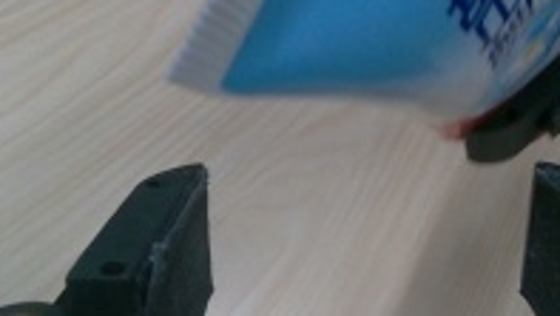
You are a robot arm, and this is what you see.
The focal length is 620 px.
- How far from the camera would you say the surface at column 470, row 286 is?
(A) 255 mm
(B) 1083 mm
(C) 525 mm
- A
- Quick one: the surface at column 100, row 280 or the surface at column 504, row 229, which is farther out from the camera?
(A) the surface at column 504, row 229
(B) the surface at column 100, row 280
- A
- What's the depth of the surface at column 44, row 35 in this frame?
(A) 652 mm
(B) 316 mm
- B
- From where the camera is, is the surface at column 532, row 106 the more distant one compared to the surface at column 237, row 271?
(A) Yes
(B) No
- B
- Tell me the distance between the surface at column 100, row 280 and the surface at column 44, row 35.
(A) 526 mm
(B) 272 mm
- B
